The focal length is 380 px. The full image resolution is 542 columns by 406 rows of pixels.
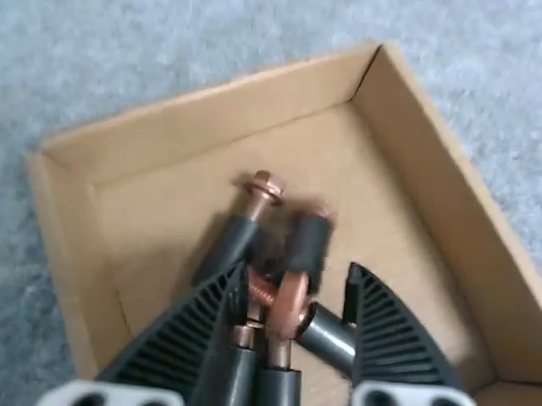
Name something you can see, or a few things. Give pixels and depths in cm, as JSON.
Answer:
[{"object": "coppery bolt", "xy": [262, 189], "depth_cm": 17.0}, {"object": "box", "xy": [212, 111], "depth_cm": 16.6}]

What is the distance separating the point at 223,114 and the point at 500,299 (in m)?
0.14

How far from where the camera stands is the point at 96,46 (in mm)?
210

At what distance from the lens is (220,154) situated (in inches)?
7.49

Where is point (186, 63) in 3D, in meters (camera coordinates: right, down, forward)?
(-0.052, -0.078, 0.211)

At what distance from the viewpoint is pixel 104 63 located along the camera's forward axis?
0.21 m

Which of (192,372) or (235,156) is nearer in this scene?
(192,372)

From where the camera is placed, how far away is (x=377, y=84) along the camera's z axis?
7.35 inches

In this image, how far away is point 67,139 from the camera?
145 millimetres

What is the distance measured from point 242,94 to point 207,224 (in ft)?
0.20

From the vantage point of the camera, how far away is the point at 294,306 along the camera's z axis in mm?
139

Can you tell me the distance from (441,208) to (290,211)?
69 mm

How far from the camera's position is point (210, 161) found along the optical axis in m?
0.19

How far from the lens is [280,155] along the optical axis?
0.19 metres

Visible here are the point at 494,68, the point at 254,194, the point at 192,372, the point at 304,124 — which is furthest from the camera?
the point at 494,68

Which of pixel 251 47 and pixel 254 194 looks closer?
pixel 254 194

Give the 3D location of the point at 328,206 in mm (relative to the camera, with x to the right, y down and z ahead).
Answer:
(23, 2, 187)

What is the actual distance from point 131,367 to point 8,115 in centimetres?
17.1
